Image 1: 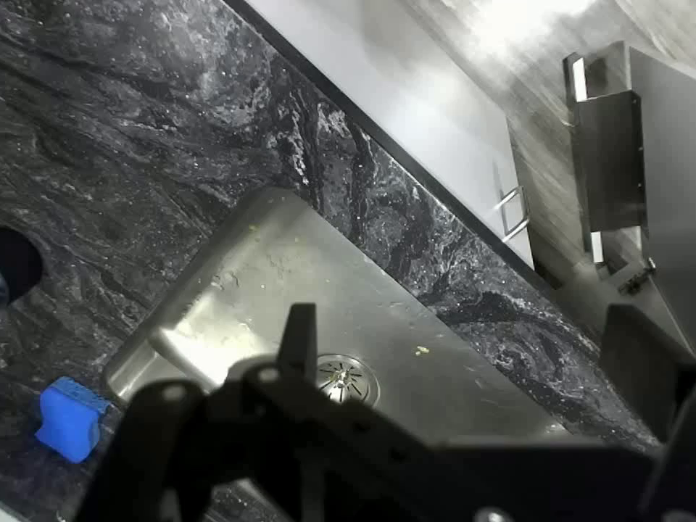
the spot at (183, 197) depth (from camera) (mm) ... 508
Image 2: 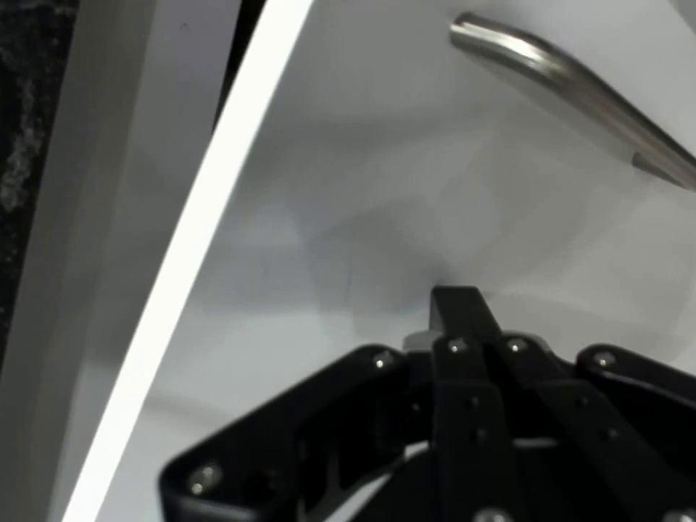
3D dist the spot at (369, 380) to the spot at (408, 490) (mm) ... 30
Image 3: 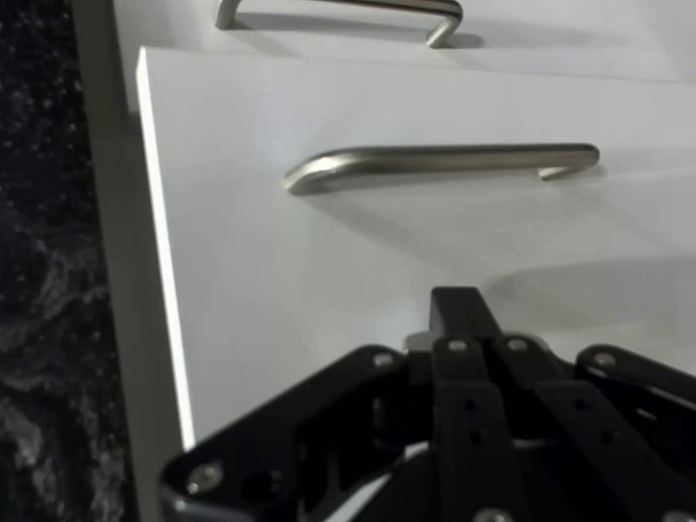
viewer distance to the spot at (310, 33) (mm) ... 226
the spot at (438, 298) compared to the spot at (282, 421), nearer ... spot at (282, 421)
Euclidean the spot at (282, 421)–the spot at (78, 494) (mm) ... 90
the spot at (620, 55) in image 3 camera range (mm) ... 317
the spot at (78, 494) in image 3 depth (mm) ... 151
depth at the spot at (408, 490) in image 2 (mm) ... 86
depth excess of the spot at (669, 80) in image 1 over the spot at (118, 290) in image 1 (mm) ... 253
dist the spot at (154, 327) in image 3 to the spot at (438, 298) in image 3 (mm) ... 91
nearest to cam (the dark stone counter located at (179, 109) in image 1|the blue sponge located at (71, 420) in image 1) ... dark stone counter
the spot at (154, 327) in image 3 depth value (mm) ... 172
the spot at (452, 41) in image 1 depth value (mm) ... 1188
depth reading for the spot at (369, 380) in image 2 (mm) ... 112
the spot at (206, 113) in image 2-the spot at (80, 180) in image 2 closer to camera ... spot at (80, 180) in image 2
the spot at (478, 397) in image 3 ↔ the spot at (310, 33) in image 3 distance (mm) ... 180
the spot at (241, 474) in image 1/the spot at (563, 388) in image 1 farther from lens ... spot at (563, 388) in image 1
